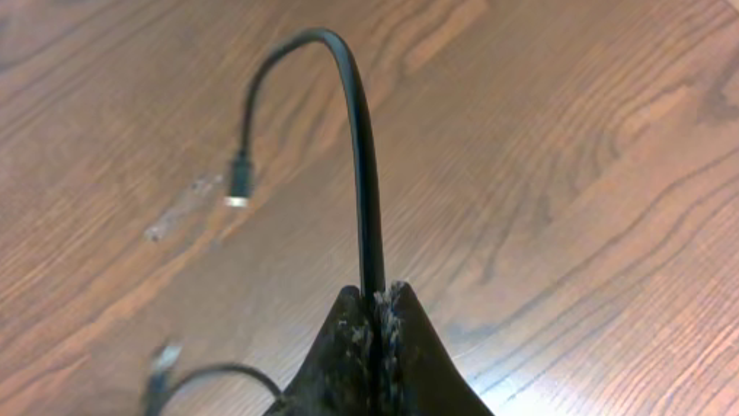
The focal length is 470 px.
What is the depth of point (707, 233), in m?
0.416
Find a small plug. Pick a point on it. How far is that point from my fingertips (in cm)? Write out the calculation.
Where the fingertips would meet: pixel (365, 337), depth: about 9.5 cm
Small plug: pixel (240, 181), depth: about 41.3 cm
Forward = object depth - fingertip depth = 41.3 - 9.5 = 31.8 cm
Right of the fingertips: about -11.0 cm
Down from the fingertips: about -2.0 cm
Straight-line distance = sqrt(forward^2 + right^2 + down^2) = sqrt(31.8^2 + (-11.0)^2 + (-2.0)^2) = 33.7 cm
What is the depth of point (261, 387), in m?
0.392
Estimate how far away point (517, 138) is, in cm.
42.3
